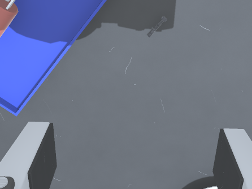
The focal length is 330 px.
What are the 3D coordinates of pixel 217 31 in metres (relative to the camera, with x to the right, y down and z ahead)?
(0.082, -0.056, 0.295)

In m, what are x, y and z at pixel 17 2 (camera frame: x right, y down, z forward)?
(-0.093, -0.079, 0.292)

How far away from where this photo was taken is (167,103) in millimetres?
333

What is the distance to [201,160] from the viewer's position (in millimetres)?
364

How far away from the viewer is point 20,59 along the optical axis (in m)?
0.317

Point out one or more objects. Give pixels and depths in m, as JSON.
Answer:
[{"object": "tray", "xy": [34, 29], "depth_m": 0.303}, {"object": "bolt", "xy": [158, 26], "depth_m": 0.293}]

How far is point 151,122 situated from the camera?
345mm

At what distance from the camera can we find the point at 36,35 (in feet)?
1.002

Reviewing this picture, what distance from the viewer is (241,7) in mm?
284

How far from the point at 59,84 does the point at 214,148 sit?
0.177m

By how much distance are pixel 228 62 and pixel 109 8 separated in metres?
0.119

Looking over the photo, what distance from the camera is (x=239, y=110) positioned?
0.332 m

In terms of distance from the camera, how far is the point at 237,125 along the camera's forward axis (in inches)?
13.39
